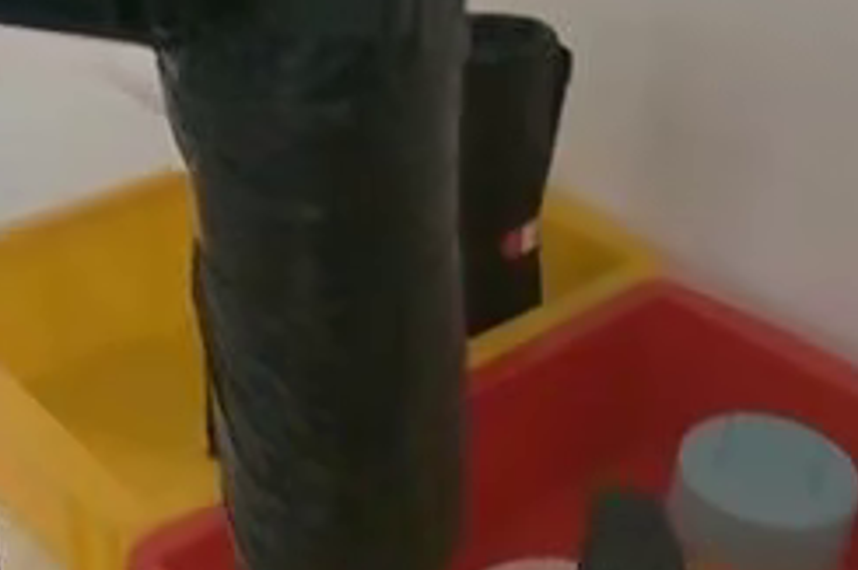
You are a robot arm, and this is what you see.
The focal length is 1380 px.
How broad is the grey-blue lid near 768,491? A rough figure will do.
0.05 meters
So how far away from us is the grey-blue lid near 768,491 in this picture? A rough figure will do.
0.38 meters
